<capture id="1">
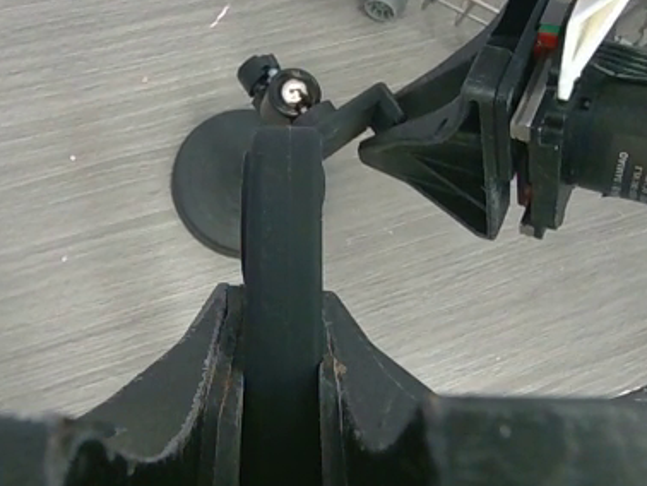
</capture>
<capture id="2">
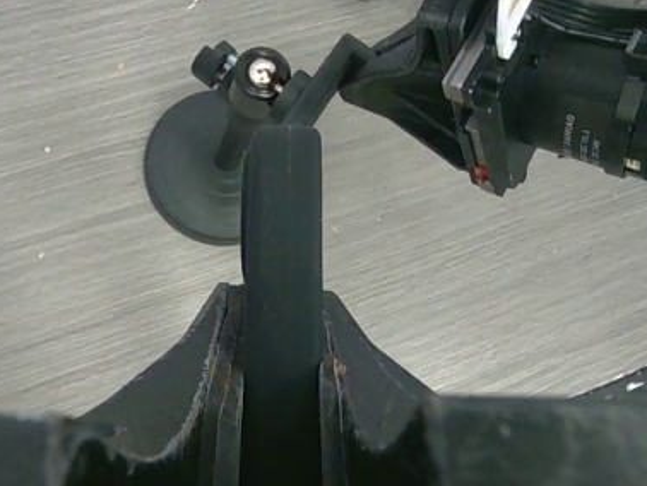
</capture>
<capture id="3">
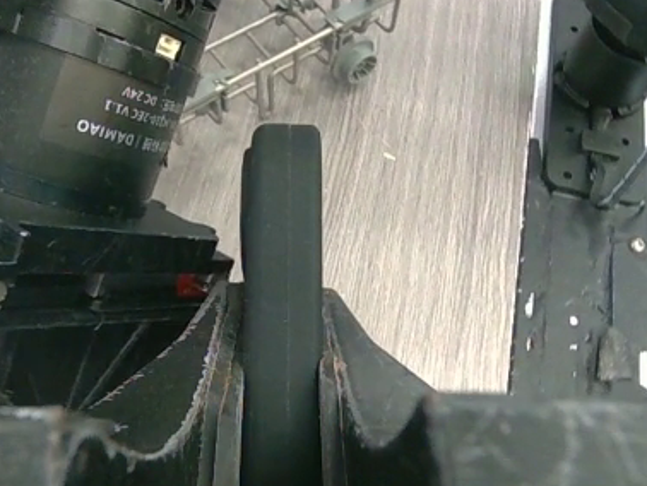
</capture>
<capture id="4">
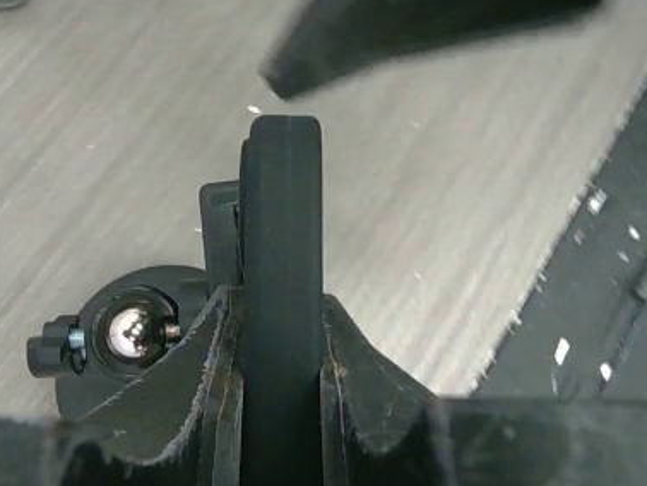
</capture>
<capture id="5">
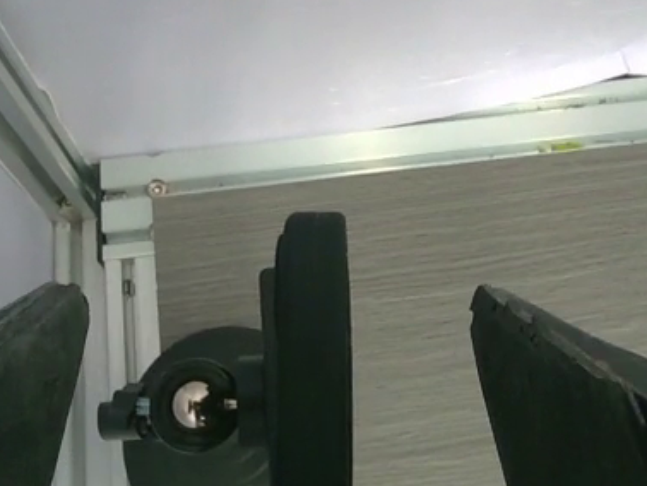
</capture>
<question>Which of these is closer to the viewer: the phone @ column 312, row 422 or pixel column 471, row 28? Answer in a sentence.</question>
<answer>Of pixel column 471, row 28 and the phone @ column 312, row 422, the one nearer the lens is the phone @ column 312, row 422.</answer>
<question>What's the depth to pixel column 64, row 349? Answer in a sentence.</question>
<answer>The distance from the camera to pixel column 64, row 349 is 13 cm.</answer>
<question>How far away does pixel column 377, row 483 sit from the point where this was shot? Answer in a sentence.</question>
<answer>Along the camera's viewing axis, pixel column 377, row 483 is 36 cm out.</answer>
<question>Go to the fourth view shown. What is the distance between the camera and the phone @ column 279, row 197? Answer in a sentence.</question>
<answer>From the lens, the phone @ column 279, row 197 is about 11 cm away.</answer>
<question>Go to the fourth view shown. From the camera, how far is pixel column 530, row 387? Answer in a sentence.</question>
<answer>The distance from the camera to pixel column 530, row 387 is 37 cm.</answer>
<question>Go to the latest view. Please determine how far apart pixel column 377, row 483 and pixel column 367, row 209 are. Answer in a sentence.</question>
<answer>A string stretched from pixel column 377, row 483 to pixel column 367, row 209 would measure 16 cm.</answer>
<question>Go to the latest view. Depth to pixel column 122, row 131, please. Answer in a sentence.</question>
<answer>Pixel column 122, row 131 appears at a camera distance of 41 cm.</answer>
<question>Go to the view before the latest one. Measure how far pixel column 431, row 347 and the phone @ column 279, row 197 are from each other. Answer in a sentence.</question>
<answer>The real-world distance between pixel column 431, row 347 and the phone @ column 279, row 197 is approximately 28 cm.</answer>
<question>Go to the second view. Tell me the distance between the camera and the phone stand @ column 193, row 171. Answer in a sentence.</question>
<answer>The phone stand @ column 193, row 171 sits 46 cm from the camera.</answer>
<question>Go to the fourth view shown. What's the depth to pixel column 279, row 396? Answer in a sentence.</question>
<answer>The estimated depth of pixel column 279, row 396 from the camera is 10 cm.</answer>
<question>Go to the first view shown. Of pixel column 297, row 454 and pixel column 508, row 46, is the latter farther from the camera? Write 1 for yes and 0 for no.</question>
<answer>1</answer>
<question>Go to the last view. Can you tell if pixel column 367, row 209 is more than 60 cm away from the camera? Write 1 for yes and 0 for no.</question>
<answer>0</answer>
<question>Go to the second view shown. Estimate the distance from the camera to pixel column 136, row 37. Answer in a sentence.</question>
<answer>From the look of it, pixel column 136, row 37 is 48 cm from the camera.</answer>
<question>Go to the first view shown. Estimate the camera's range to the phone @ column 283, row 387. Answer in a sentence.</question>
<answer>The distance between the lens and the phone @ column 283, row 387 is 10 cm.</answer>
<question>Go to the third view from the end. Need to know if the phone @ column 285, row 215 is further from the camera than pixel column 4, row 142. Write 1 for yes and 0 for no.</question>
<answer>0</answer>
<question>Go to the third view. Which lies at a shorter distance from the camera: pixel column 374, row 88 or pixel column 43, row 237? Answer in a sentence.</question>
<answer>For pixel column 374, row 88 versus pixel column 43, row 237, closer to the camera is pixel column 43, row 237.</answer>
